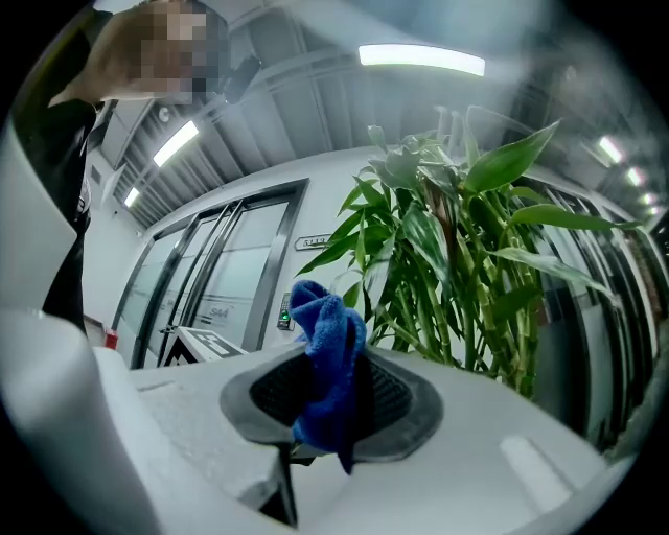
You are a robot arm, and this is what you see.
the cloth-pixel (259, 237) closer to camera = cloth
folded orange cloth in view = no
